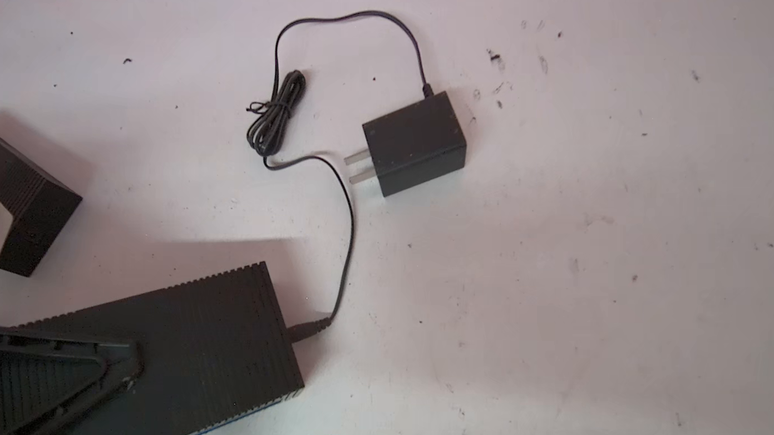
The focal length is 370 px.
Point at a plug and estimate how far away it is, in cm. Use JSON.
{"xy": [416, 143], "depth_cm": 19.8}
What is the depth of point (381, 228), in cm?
21.8
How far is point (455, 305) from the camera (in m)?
0.196
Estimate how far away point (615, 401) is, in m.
0.168
